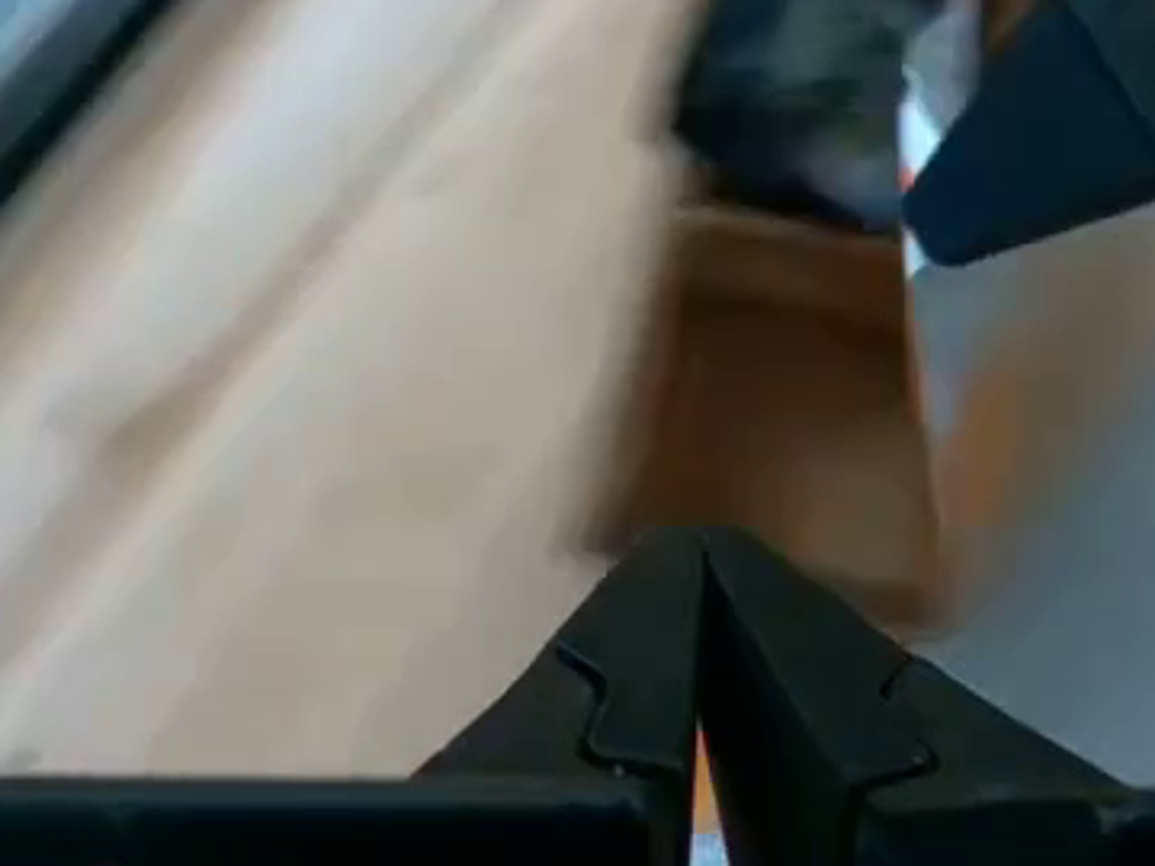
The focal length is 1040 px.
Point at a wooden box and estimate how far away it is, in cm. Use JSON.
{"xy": [784, 418], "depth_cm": 27.4}
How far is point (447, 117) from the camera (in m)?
0.313
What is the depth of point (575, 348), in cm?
28.9
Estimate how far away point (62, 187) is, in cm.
32.1
